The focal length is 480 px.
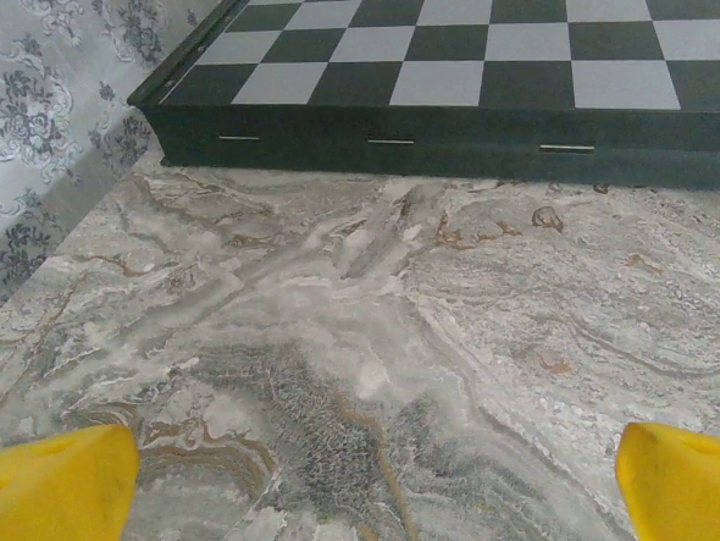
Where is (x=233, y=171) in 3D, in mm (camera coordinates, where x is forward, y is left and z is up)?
(268, 70, 55)

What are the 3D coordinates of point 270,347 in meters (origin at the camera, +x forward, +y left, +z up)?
(0.189, 0.035, -0.030)

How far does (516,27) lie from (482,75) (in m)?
0.051

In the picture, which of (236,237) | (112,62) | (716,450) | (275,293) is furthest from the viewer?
(112,62)

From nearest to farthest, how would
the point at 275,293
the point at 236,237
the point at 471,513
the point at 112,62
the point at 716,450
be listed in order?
the point at 716,450
the point at 471,513
the point at 275,293
the point at 236,237
the point at 112,62

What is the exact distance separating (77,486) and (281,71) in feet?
0.733

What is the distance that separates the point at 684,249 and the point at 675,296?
26 millimetres

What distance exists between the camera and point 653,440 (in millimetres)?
81

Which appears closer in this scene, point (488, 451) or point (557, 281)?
point (488, 451)

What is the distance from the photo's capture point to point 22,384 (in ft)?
0.635

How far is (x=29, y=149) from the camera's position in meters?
0.288

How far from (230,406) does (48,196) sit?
220 mm

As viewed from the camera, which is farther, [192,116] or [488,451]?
[192,116]

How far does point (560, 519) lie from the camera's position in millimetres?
137

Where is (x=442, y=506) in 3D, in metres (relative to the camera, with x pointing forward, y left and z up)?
(0.143, -0.025, -0.071)

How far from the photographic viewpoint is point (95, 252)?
240 mm

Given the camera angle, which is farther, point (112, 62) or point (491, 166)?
point (112, 62)

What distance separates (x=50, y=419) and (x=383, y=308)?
0.134m

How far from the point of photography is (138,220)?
0.252 meters

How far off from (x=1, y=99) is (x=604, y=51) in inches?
12.60

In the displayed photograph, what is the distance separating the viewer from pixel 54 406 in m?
0.185

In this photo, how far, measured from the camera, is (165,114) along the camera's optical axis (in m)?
0.249

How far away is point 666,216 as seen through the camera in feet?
0.672
